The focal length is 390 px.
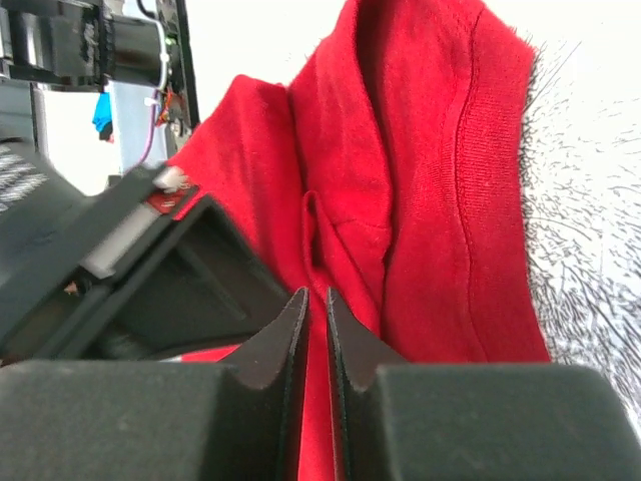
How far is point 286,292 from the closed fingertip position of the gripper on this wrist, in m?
0.036

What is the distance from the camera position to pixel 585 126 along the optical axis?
0.102m

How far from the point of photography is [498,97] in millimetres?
117

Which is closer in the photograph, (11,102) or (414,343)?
(414,343)

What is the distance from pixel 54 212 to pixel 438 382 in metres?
0.130

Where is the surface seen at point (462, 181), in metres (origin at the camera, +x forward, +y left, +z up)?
(0.124, -0.045, 0.020)

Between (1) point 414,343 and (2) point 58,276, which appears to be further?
(1) point 414,343

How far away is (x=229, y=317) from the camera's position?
0.537 ft

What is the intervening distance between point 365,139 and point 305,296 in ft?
0.217

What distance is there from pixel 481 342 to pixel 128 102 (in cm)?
72.0

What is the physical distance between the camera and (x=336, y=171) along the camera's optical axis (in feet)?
0.574

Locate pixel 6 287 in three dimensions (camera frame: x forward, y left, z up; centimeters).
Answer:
(10.4, 8.4, -1.1)

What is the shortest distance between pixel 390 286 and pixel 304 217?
5.6 cm

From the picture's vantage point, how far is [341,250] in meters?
0.172

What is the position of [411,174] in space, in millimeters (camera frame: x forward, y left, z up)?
(145, -33, 26)

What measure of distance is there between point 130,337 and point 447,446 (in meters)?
0.128

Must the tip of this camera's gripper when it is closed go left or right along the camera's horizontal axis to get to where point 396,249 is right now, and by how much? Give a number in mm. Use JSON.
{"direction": "right", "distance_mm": 30}

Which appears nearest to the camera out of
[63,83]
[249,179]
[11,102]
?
[249,179]

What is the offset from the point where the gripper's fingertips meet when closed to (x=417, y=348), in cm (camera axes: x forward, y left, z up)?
(-0.1, -3.8, -2.0)

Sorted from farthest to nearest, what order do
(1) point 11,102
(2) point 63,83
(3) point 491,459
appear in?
1. (1) point 11,102
2. (2) point 63,83
3. (3) point 491,459

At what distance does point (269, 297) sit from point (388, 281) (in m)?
0.055

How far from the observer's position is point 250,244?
16.9 cm

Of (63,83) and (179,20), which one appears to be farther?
(179,20)

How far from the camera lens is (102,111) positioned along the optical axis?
1.893 metres

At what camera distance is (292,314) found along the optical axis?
11.7 cm

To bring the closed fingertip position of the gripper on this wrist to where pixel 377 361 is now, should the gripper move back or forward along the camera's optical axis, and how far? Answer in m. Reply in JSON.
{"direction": "back", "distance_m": 0.068}

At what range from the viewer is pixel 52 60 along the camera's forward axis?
32.4 cm
